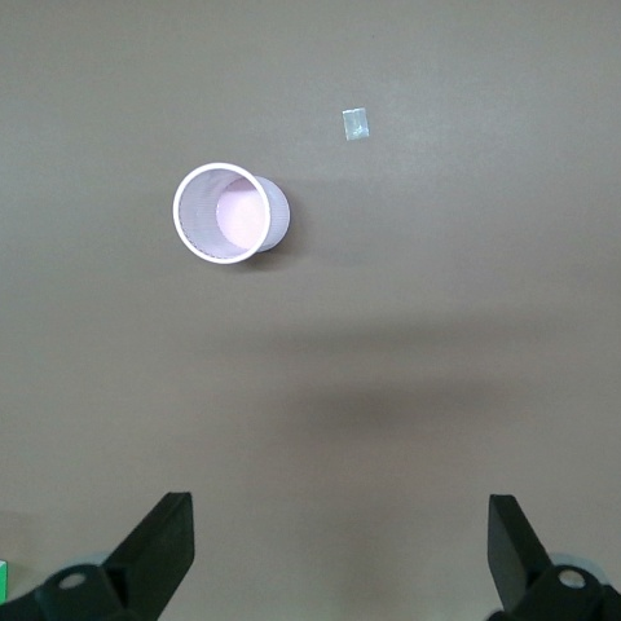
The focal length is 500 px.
<question>To point directly at the point located at column 228, row 214, which way does the arm need to shift in the wrist camera view, upward or downward? Return JSON.</question>
<answer>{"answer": "up"}</answer>
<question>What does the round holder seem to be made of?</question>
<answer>White mesh, probably metal.</answer>
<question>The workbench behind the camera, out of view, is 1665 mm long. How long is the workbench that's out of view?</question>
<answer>1665 mm.</answer>
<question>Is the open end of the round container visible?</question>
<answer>Yes, it is.</answer>
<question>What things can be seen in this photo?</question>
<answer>A white mesh cup, a small shiny pale piece, part of a green object and two black gripper fingers are on or above a plain grey-brown surface.</answer>
<question>Compared with the jaws, is the point located at column 228, row 214 on the left or the right? Return JSON.</question>
<answer>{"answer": "left"}</answer>
<question>What advance is still needed to bring the fingertips level with the point located at column 228, row 214, in cm? Roughly is fine. Return JSON.</question>
<answer>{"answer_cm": 39}</answer>
